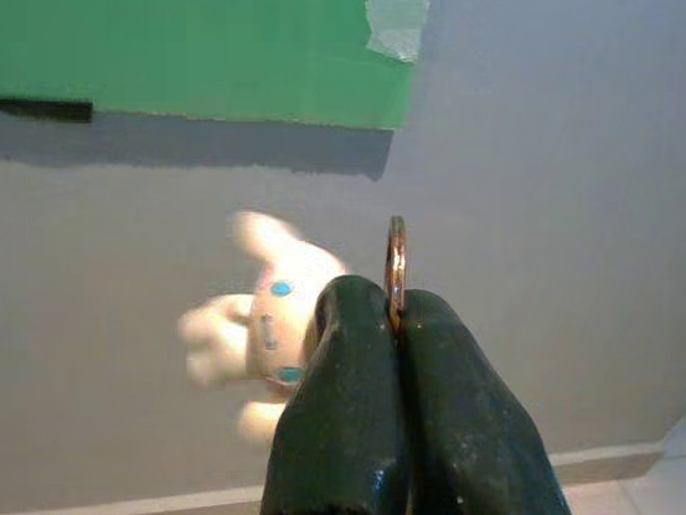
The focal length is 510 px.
The segment joining the surface at (86, 81) and the surface at (633, 487) has a length of 41.7in.
The segment joining the surface at (539, 248) and the surface at (166, 134) has a length of 14.6in.
The segment joining the surface at (24, 16) and the surface at (546, 92) has a length of 14.3in.
The surface at (424, 169) has a depth from the camera of 16.8in.
The depth of the surface at (166, 134) is 14.4in.
Comparing the surface at (86, 81) with the surface at (546, 92), the nearer to the camera is the surface at (86, 81).
Of the surface at (24, 16) and the surface at (539, 248), nearest the camera position is the surface at (24, 16).
The camera depth at the surface at (633, 487) is 36.0in.
